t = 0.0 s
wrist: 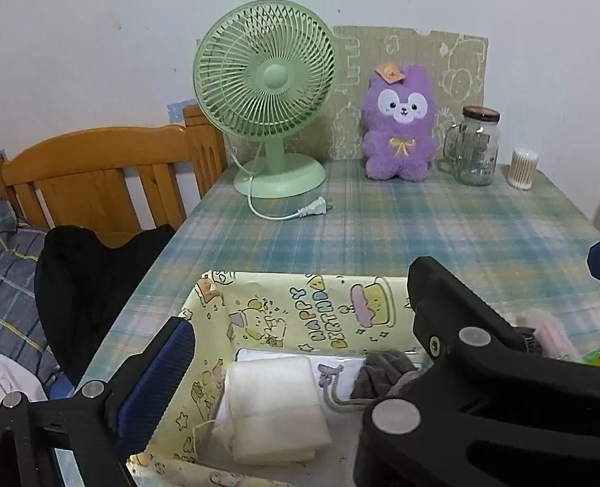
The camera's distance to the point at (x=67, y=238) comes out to 65.3 cm.
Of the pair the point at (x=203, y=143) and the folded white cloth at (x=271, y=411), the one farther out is the point at (x=203, y=143).
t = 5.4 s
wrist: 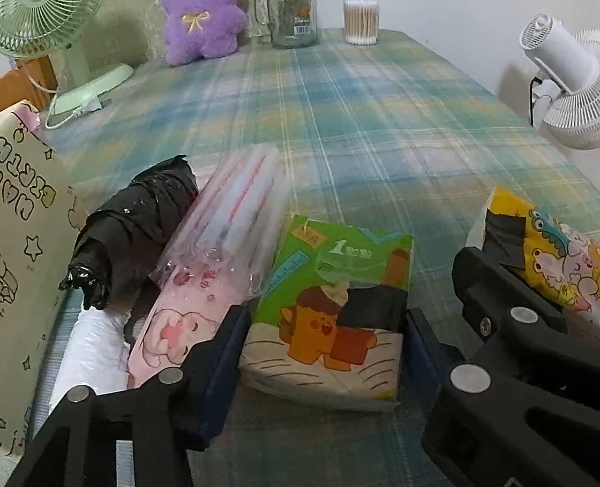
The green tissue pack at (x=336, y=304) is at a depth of 10.9 cm.
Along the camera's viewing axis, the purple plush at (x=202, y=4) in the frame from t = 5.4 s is 38.6 cm out.
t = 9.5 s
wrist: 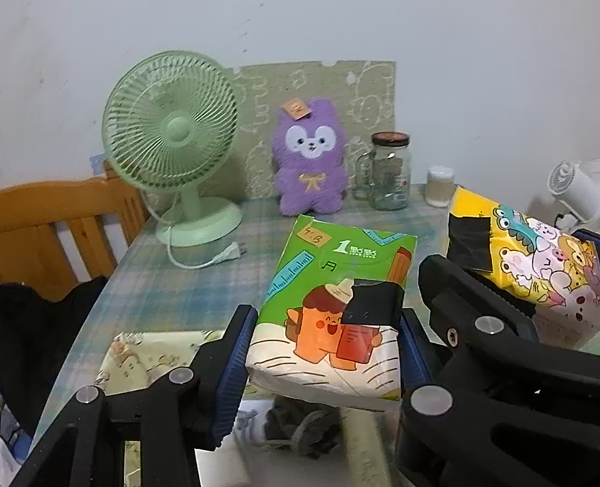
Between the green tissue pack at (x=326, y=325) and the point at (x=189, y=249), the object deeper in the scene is the point at (x=189, y=249).
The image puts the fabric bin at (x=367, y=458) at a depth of 15.2 cm.
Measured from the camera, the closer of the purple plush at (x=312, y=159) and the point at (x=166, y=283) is the point at (x=166, y=283).
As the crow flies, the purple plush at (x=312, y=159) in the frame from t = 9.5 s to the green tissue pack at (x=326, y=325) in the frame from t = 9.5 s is 50.0 cm.
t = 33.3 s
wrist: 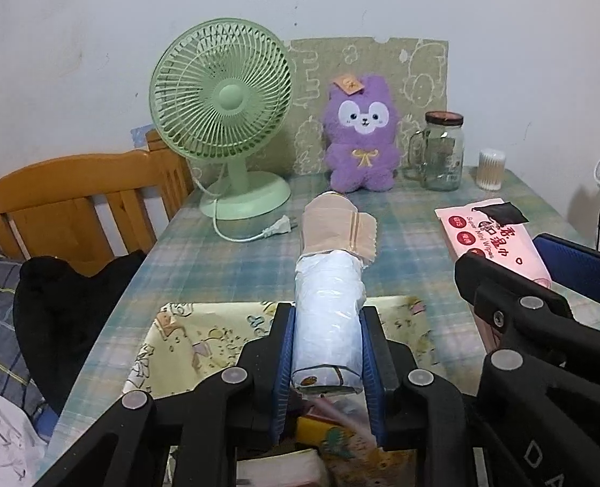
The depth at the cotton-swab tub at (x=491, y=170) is 53.7 cm.
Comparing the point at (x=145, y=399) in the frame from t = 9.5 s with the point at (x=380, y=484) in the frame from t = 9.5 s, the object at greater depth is the point at (x=380, y=484) in the frame from t = 9.5 s.
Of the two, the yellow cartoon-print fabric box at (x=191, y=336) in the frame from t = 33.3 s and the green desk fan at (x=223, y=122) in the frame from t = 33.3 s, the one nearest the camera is the yellow cartoon-print fabric box.
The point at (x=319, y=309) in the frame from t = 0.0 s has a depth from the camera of 24.5 cm.
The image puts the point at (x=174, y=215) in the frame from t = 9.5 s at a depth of 60.8 cm.
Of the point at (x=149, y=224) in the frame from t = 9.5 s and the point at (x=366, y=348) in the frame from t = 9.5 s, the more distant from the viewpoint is the point at (x=149, y=224) in the frame from t = 9.5 s.
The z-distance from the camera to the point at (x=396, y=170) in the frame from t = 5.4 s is 19.9 cm.
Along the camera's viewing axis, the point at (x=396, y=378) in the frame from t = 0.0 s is 21.9 cm out.
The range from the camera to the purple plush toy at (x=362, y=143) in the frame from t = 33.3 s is 54.6 cm.
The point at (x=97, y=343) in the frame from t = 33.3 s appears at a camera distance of 33.1 cm.
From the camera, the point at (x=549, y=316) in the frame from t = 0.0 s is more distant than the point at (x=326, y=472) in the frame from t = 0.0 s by 8.8 cm.
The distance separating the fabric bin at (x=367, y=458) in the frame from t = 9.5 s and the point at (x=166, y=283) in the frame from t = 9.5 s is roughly 39.4 cm.
